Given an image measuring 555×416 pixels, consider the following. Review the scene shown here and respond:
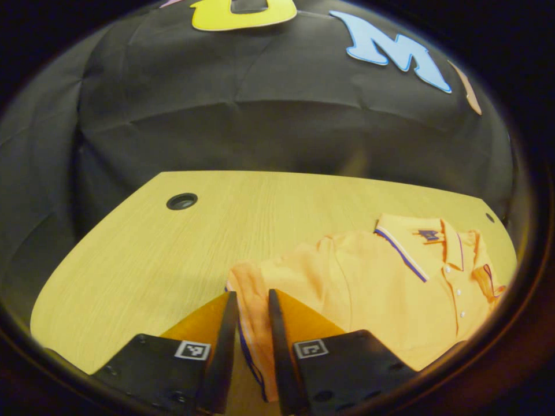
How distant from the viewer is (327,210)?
0.278 m

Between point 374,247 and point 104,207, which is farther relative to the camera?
point 104,207

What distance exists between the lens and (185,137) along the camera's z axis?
1.369ft

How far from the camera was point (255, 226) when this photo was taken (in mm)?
238

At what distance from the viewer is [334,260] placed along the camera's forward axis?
0.177 meters

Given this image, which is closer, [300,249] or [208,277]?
[208,277]

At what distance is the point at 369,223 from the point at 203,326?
0.253 metres

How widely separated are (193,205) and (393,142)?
19.56 inches

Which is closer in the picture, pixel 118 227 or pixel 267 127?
pixel 118 227

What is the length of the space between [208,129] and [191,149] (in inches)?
3.24

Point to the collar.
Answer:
(416, 240)

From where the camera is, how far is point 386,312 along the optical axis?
0.122 metres

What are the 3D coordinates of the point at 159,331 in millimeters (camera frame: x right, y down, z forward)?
(-92, 117, 96)

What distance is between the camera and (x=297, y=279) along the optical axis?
15.9 cm

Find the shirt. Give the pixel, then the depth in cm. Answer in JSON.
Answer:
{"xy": [378, 283], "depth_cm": 15.2}

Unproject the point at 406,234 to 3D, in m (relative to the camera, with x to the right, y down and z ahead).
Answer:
(0.186, 0.040, 0.216)

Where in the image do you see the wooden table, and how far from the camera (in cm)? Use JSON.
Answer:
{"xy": [159, 254], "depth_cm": 17.8}

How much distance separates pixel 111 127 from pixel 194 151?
0.344 metres

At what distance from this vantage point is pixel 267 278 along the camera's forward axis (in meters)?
0.159

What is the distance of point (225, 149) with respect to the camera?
1.444 ft
